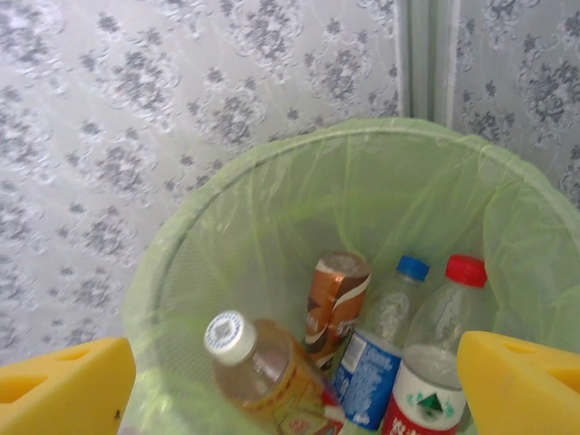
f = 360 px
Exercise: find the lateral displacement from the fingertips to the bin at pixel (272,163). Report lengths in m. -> left 0.017
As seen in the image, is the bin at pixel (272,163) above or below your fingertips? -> above
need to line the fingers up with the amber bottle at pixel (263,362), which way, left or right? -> left
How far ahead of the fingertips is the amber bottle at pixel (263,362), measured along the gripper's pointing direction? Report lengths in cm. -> 11.0
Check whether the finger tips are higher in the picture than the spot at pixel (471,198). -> no
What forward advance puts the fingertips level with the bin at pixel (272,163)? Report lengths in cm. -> 22.8
